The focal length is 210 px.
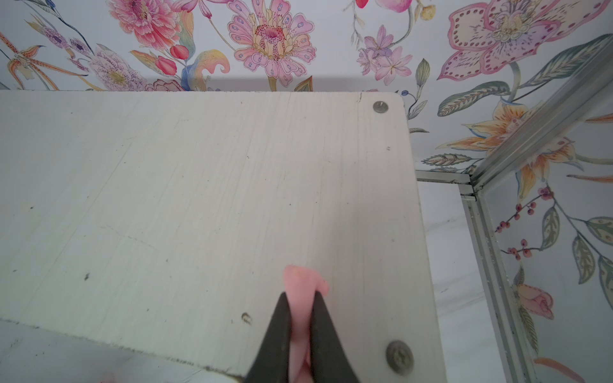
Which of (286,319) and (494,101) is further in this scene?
(494,101)

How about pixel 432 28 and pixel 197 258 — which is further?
pixel 432 28

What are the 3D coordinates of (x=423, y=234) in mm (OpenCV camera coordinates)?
(75, 30, 129)

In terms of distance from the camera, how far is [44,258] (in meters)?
0.146

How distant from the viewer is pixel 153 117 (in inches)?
8.23

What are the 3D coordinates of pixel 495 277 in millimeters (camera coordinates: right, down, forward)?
(398, 183, 433)

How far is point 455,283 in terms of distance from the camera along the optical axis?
41.5 centimetres

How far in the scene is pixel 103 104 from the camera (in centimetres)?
22.9

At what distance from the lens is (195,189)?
162 mm

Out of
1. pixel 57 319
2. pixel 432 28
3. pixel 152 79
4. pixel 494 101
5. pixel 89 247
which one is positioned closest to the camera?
pixel 57 319

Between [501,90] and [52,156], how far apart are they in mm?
613

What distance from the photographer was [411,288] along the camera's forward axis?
0.378 ft

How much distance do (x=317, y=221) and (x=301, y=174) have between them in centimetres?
3.6

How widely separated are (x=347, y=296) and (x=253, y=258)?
0.058m

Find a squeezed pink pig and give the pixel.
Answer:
[300,281]

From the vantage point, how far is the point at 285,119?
188 mm

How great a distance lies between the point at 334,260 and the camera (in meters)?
0.126

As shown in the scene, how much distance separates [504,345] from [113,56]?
0.906m
